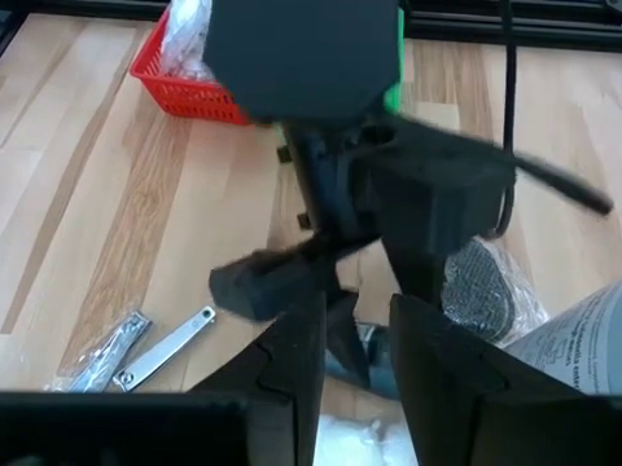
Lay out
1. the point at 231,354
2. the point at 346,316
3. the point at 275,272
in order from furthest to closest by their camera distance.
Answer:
the point at 231,354 > the point at 346,316 > the point at 275,272

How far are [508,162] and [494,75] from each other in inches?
13.07

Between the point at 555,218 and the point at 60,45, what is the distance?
0.543m

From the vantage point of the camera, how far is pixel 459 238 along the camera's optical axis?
6.80 inches

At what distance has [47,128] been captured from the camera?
41.0 cm

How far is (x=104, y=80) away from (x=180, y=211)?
0.634 ft

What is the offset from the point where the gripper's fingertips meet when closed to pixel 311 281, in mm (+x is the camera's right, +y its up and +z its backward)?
(-12, -3, -85)

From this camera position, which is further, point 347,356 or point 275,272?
point 347,356

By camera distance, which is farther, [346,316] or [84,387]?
[84,387]

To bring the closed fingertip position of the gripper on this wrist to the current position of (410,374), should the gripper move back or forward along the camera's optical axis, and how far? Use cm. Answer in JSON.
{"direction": "back", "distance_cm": 2.2}

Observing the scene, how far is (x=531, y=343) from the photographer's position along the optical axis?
181 mm

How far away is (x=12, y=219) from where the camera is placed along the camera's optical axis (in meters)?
0.359

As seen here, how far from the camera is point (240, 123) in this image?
1.350 feet

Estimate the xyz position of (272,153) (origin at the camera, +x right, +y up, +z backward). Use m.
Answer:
(-0.036, 0.075, -0.399)

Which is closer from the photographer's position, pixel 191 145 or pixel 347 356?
pixel 347 356

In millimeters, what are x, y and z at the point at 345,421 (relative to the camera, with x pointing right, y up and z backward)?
(22, -122, -270)

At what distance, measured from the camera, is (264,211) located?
36.6 cm

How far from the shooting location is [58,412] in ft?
0.116

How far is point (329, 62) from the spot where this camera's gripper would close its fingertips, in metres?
0.076

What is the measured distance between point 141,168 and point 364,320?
0.796 feet

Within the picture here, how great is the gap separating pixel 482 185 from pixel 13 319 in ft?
1.108

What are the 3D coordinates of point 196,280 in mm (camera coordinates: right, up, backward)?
(-90, -37, -333)

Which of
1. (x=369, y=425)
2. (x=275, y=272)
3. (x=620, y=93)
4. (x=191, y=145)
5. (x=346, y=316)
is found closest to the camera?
(x=275, y=272)

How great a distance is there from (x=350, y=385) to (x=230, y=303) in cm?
13.9

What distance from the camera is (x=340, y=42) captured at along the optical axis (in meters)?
0.129

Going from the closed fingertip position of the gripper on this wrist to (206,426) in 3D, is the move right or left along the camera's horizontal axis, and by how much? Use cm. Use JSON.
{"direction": "left", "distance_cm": 2.2}

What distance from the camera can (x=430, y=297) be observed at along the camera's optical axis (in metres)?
0.266
